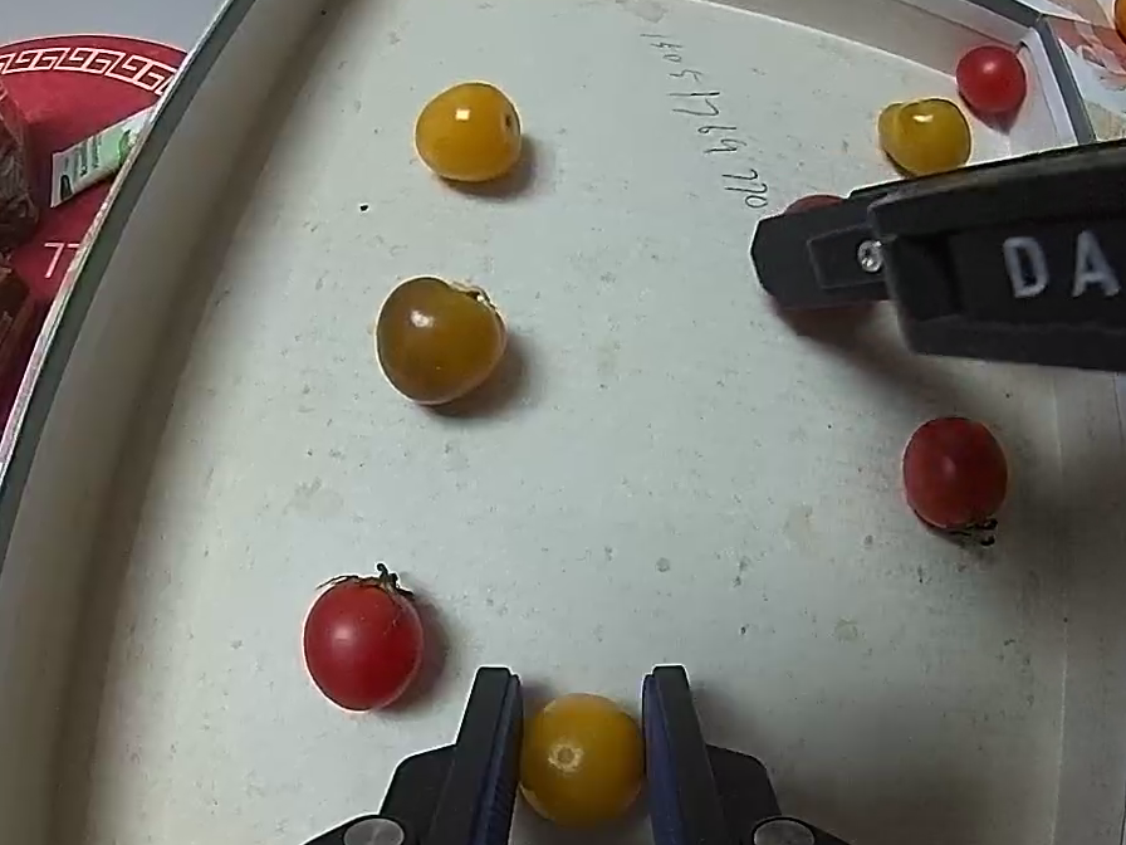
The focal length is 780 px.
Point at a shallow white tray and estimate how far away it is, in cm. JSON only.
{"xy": [158, 335], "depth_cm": 14.0}
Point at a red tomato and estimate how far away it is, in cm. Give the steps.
Location: (365, 640)
Edge pixels: (345, 576), (382, 708)
Size in pixels = sqrt((382 - 345)^2 + (708 - 576)^2) = 137 px
True size ≈ 2.2 cm
Distance = focal length * true size / size in pixels = 780 * 2.2 / 137 = 12.5 cm
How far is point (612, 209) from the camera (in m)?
0.162
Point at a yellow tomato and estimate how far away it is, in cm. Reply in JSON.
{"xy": [581, 758], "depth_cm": 11.0}
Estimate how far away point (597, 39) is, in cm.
18.0
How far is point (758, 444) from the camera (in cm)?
14.9
